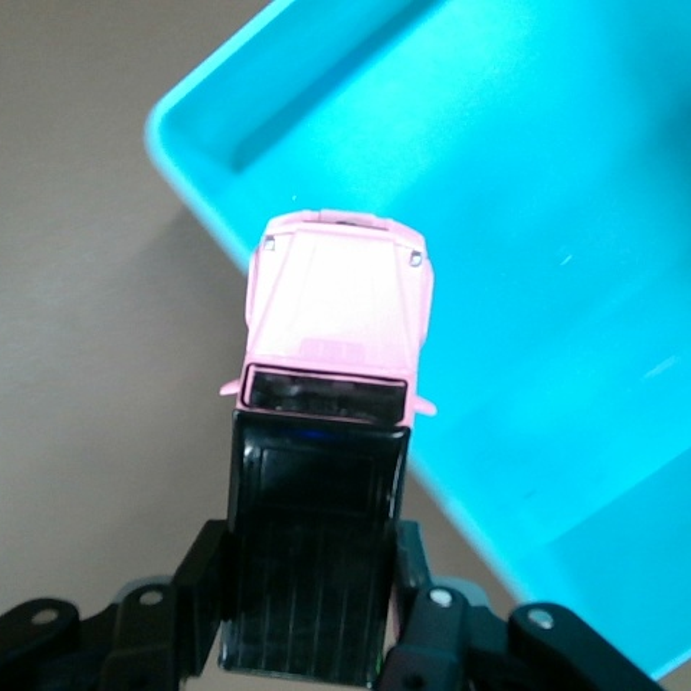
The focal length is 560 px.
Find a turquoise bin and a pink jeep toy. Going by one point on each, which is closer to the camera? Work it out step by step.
Turquoise bin: pixel (595, 161), depth ≈ 27.6 cm
Pink jeep toy: pixel (339, 279), depth ≈ 14.5 cm
Comparison: 14.5 < 27.6
Answer: pink jeep toy
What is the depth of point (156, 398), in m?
0.279
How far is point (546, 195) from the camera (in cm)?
27.8
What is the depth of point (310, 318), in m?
0.145
